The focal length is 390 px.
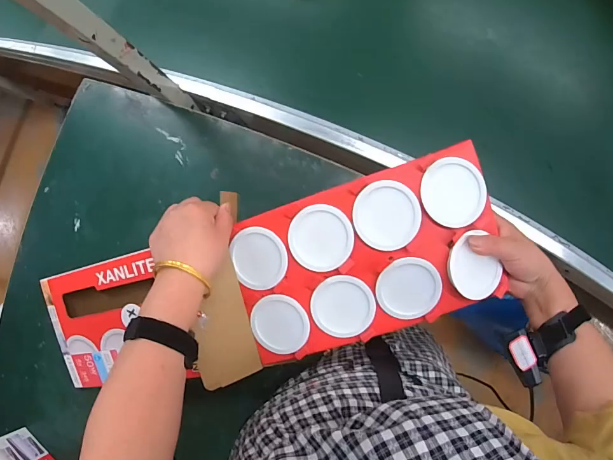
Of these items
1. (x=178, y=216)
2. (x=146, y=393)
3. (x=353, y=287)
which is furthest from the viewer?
(x=353, y=287)

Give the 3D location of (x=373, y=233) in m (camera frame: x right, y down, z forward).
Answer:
(0.073, 0.004, 0.415)

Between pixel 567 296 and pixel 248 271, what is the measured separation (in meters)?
0.374

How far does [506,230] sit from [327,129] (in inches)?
11.53

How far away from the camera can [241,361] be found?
1.446 ft

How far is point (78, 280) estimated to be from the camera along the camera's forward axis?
47.5 cm

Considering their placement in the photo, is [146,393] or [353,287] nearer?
[146,393]

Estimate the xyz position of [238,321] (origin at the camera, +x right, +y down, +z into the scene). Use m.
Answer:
(-0.079, 0.108, 0.445)

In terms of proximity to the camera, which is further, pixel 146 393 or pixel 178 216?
pixel 178 216

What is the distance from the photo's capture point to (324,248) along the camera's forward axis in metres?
0.430

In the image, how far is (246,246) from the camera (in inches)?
17.57

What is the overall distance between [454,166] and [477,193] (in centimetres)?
3.7

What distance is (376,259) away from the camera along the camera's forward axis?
1.372 feet

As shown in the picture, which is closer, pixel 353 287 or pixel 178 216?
pixel 178 216

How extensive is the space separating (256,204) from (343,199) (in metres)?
0.163

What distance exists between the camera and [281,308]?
1.449ft

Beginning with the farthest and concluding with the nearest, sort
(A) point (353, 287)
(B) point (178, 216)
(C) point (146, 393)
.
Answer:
1. (A) point (353, 287)
2. (B) point (178, 216)
3. (C) point (146, 393)

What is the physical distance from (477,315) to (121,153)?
937mm

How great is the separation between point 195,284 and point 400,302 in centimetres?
22.0

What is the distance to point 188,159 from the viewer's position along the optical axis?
1.827 ft

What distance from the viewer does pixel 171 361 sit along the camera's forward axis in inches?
11.92

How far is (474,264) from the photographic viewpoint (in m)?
0.394

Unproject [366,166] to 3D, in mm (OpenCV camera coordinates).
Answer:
(85, -89, 544)
